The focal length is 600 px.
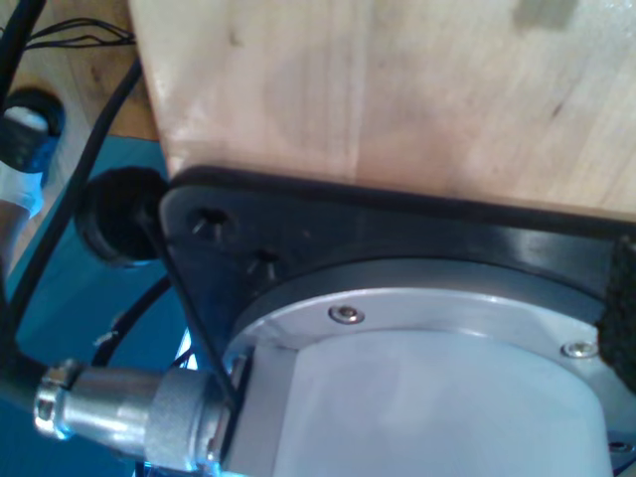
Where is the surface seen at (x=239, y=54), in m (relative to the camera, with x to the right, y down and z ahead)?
(-0.013, -0.033, 0.107)

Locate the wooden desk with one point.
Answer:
(397, 89)

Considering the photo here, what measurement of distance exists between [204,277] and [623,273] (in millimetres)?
95

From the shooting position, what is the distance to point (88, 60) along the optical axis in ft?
3.245

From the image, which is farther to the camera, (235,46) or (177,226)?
(177,226)

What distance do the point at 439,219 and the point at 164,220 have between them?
0.203ft

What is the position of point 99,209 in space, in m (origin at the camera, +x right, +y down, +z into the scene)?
(-0.049, -0.008, 0.139)

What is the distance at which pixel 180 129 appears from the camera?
124mm

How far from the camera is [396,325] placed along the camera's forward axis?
0.140m

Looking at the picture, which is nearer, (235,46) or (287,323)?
(235,46)

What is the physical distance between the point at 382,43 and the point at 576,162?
0.043 m

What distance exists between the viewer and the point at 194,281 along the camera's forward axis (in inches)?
6.11

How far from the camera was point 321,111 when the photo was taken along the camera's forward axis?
4.43 inches

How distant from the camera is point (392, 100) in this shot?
0.108m

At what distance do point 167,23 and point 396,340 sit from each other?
0.081 meters

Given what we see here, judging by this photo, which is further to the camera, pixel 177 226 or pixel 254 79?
pixel 177 226

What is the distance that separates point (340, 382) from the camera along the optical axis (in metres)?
0.135

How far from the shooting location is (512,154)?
0.113m
